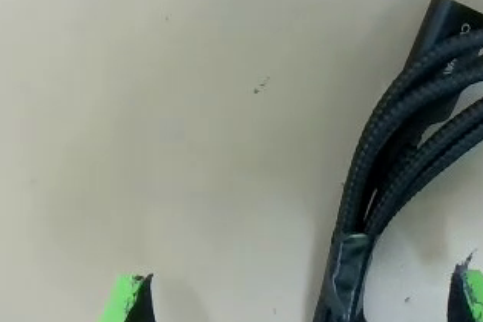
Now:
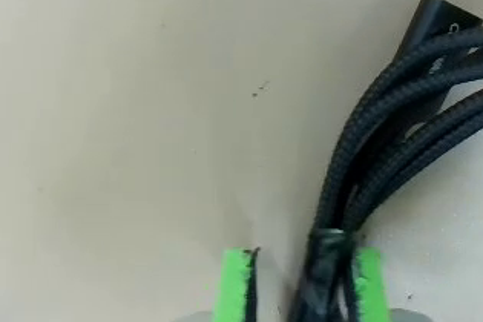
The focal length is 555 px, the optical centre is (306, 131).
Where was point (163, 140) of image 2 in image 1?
[175, 148]
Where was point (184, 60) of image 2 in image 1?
[196, 66]
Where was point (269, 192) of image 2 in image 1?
[283, 198]
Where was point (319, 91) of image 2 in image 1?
[333, 94]
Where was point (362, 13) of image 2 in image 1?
[374, 14]
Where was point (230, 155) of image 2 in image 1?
[244, 161]
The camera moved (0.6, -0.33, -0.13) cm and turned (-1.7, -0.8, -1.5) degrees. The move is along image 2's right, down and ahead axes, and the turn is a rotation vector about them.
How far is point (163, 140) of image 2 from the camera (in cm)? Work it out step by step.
Same point in image 1: (175, 148)
Lens distortion: small
Without the rotation = (175, 148) rotated by (1.7, 0.8, 1.5) degrees = (183, 128)
Parallax in x = 183 - 163 = 20 px
Pixels from centre = 183 - 306 = -123 px
Depth = (focal length * move right - pixels from centre * move ahead) / parallax = (555 * 0.6 - (-123) * (-0.13)) / 20 = (333 - 15.99) / 20 = 317.01 / 20 = 15.9 cm
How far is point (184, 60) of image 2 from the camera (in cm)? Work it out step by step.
Same point in image 1: (196, 66)
Lens distortion: small
Without the rotation = (196, 66) rotated by (1.7, 0.8, 1.5) degrees = (206, 47)
Parallax in x = 206 - 184 = 22 px
Pixels from centre = 206 - 306 = -100 px
Depth = (focal length * move right - pixels from centre * move ahead) / parallax = (555 * 0.6 - (-100) * (-0.13)) / 22 = (333 - 13) / 22 = 320 / 22 = 14.5 cm
